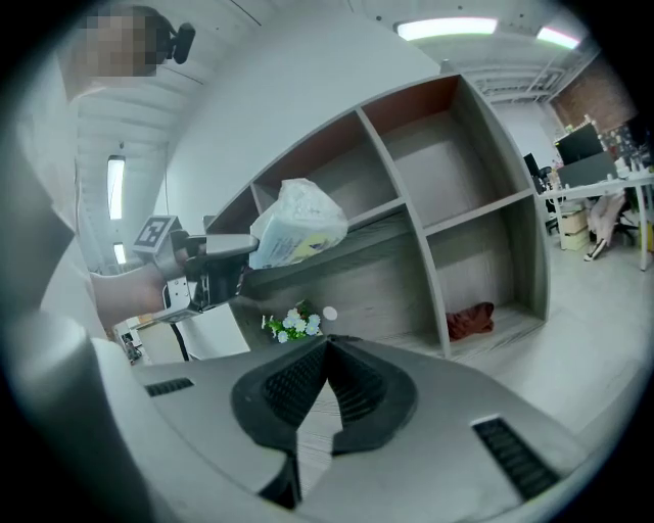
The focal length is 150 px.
(1) What distance separates point (402, 222) from the camera? Reply in plain English.
Solution: 35.1 cm from the camera.
(2) What depth would a depth sensor at the camera report for point (330, 138)? Reply in plain English.
Solution: Roughly 30.8 cm.
(3) So how much further back is point (216, 146) than point (295, 152), then? Reply in plain English.
Solution: 31.3 cm farther.
(4) How far from the camera would you say point (234, 149) is? Reply in plain English.
Solution: About 57.2 cm.
(5) Depth to point (351, 153), please. Reply in plain English.
Solution: 37.8 cm from the camera.
